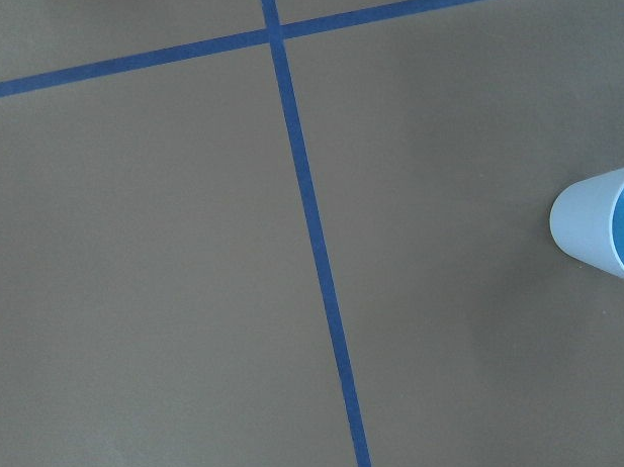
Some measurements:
* **distance from camera to the spot at column 195, row 393:** 34.0 cm
* **upright light blue cup (x, y):** column 598, row 231
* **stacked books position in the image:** not in this picture
